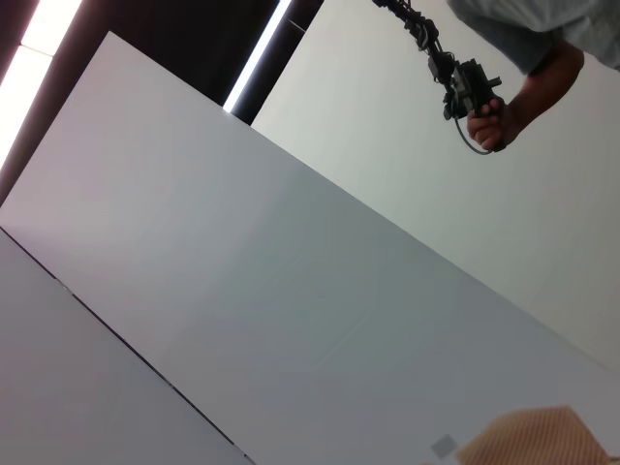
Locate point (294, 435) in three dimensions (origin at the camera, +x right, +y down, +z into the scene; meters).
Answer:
(-0.012, 0.289, 0.856)

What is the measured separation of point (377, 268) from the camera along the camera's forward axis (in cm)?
85.6

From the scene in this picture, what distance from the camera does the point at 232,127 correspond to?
37.99 inches

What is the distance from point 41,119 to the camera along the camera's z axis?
3.083 m

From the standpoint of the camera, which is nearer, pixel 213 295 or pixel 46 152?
pixel 213 295

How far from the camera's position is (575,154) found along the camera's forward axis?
78.23 inches

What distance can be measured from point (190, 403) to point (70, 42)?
101.40 inches

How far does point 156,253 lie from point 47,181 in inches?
10.29

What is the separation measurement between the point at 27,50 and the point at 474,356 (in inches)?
107.13

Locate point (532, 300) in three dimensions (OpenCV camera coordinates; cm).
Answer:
(75.8, 21.7, 196.9)

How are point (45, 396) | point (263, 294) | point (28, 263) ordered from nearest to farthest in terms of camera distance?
point (45, 396) → point (263, 294) → point (28, 263)

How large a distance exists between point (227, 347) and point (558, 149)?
1.546 m

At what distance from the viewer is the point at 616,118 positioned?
6.399ft

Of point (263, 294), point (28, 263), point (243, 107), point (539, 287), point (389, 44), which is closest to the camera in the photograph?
point (263, 294)

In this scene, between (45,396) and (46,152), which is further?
(46,152)

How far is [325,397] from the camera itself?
851 mm

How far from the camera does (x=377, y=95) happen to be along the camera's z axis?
234.7cm

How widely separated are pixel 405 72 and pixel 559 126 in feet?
2.001

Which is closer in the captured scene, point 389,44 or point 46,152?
point 46,152

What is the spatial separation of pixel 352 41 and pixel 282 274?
179.9cm

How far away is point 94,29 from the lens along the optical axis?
3049 millimetres

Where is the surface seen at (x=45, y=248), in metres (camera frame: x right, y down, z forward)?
(-0.454, 0.023, 1.047)

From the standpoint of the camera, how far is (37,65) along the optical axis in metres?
2.865
